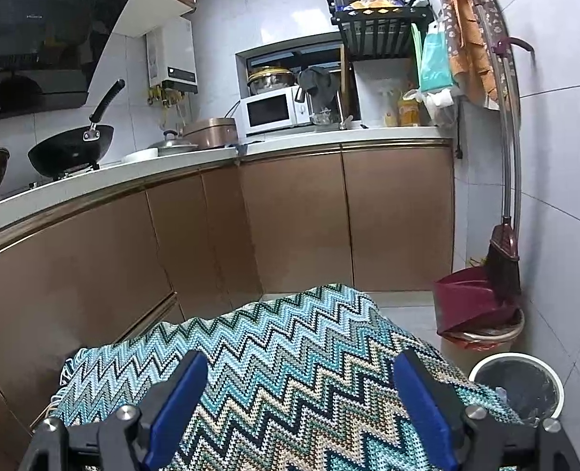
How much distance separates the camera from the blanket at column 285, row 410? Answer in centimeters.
30.0
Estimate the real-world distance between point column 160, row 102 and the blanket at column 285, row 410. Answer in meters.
1.758
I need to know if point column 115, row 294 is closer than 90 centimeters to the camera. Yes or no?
Yes.
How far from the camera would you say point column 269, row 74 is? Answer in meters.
1.658
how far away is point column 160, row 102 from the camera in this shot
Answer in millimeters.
1509
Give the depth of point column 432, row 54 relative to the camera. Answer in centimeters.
78.0
